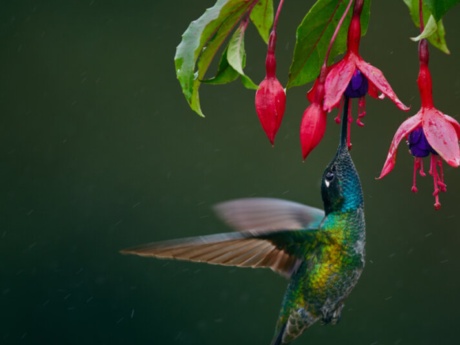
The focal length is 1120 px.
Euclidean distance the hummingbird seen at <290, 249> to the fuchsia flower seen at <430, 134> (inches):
5.4
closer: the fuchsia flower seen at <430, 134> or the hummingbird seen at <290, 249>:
fuchsia flower
